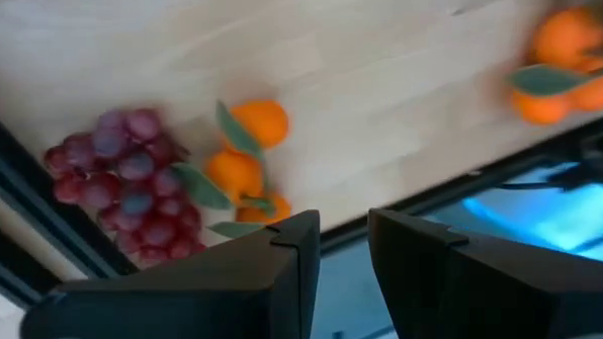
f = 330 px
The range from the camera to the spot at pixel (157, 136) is 20.9 cm.
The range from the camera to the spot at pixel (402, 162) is 28.4 cm.
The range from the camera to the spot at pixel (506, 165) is 31.1 cm.
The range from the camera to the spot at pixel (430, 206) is 31.7 cm.
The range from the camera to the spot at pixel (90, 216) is 24.1 cm.
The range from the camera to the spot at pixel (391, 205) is 31.1 cm.
